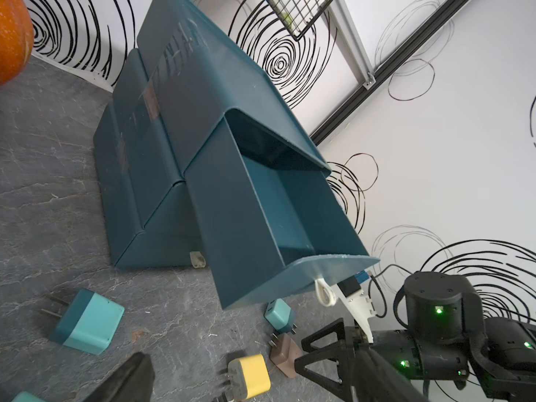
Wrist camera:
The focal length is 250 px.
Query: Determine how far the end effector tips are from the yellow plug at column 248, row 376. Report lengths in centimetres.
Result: 23.9 cm
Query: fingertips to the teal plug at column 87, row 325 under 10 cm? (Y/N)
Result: N
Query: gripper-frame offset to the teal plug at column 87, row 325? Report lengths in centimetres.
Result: left by 14.4 cm; down by 8.4 cm; forward by 9.1 cm
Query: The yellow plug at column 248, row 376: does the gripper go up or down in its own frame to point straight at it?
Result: down
